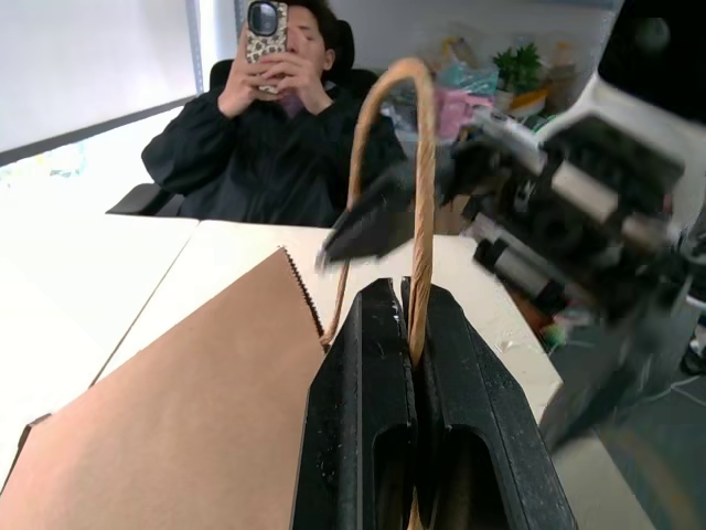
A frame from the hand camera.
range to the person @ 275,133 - 0.981m.
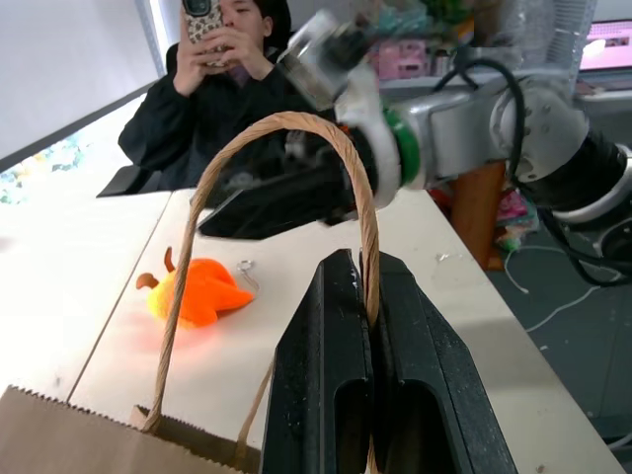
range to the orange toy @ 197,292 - 0.363m.
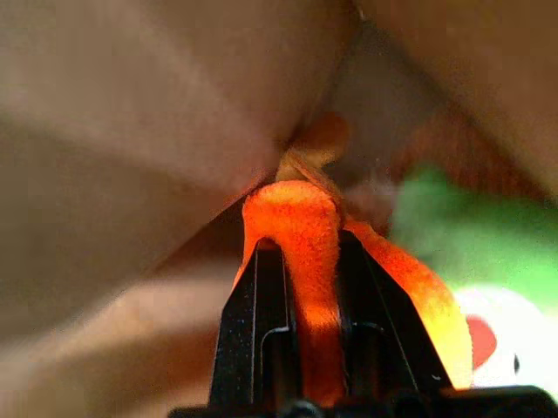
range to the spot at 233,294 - 0.081m.
